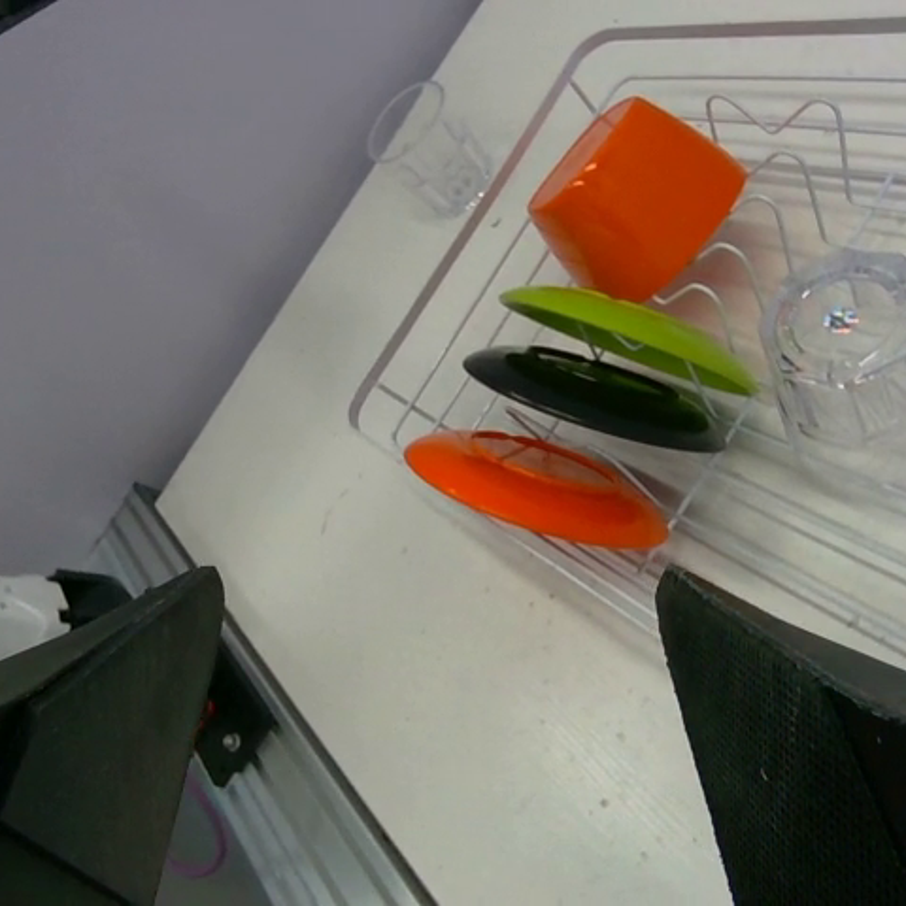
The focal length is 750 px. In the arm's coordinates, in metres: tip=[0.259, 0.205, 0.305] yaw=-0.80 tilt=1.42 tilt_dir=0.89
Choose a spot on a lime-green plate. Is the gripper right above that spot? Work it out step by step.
Lime-green plate: at (642, 335)
Spot straight below the gripper: (806, 738)
Offset right in the image ≈ -0.004 m
Offset up in the image ≈ 0.163 m
Image right, in the arm's axes = (cos(yaw), sin(yaw)) = (cos(-0.80), sin(-0.80)) = (0.697, -0.717)
Image up, in the arm's axes = (-sin(yaw), cos(yaw)) = (0.717, 0.697)
Move = offset right × image right + offset up × image up = -0.004 × (0.697, -0.717) + 0.163 × (0.717, 0.697) = (0.114, 0.116) m
Target = tip + move = (0.259, 0.205) + (0.114, 0.116) = (0.373, 0.321) m
Length of the move = √(0.114² + 0.116²) = 0.163 m
Lined up (within 0.02 m)? 0.163 ≥ 0.02, so no
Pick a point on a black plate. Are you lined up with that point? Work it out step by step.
Black plate: at (612, 401)
Spot straight below the gripper: (806, 738)
Offset right in the image ≈ -0.030 m
Offset up in the image ≈ 0.145 m
Image right, in the arm's axes = (cos(yaw), sin(yaw)) = (cos(-0.80), sin(-0.80)) = (0.697, -0.717)
Image up, in the arm's axes = (-sin(yaw), cos(yaw)) = (0.717, 0.697)
Move = offset right × image right + offset up × image up = -0.030 × (0.697, -0.717) + 0.145 × (0.717, 0.697) = (0.083, 0.123) m
Target = tip + move = (0.259, 0.205) + (0.083, 0.123) = (0.342, 0.328) m
Length of the move = √(0.083² + 0.123²) = 0.148 m
Lined up (within 0.02 m)? 0.148 ≥ 0.02, so no
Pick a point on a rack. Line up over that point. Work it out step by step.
Rack: at (882, 155)
Spot straight below the gripper: (806, 738)
Offset right in the image ≈ 0.118 m
Offset up in the image ≈ 0.318 m
Image right, in the arm's axes = (cos(yaw), sin(yaw)) = (cos(-0.80), sin(-0.80)) = (0.697, -0.717)
Image up, in the arm's axes = (-sin(yaw), cos(yaw)) = (0.717, 0.697)
Move = offset right × image right + offset up × image up = 0.118 × (0.697, -0.717) + 0.318 × (0.717, 0.697) = (0.310, 0.137) m
Target = tip + move = (0.259, 0.205) + (0.310, 0.137) = (0.569, 0.342) m
Length of the move = √(0.310² + 0.137²) = 0.339 m
Lined up before moving (within 0.02 m)? 0.339 ≥ 0.02, so no
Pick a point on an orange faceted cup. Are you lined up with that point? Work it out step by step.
Orange faceted cup: at (642, 189)
Spot straight below the gripper: (806, 738)
Offset right in the image ≈ 0.005 m, ignoring height (the point only appears left of the landing spot because of the viewpoint)
Offset up in the image ≈ 0.265 m
Image right, in the arm's axes = (cos(yaw), sin(yaw)) = (cos(-0.80), sin(-0.80)) = (0.697, -0.717)
Image up, in the arm's axes = (-sin(yaw), cos(yaw)) = (0.717, 0.697)
Move = offset right × image right + offset up × image up = 0.005 × (0.697, -0.717) + 0.265 × (0.717, 0.697) = (0.193, 0.181) m
Target = tip + move = (0.259, 0.205) + (0.193, 0.181) = (0.452, 0.386) m
Length of the move = √(0.193² + 0.181²) = 0.265 m
Lined up (within 0.02 m)? 0.265 ≥ 0.02, so no
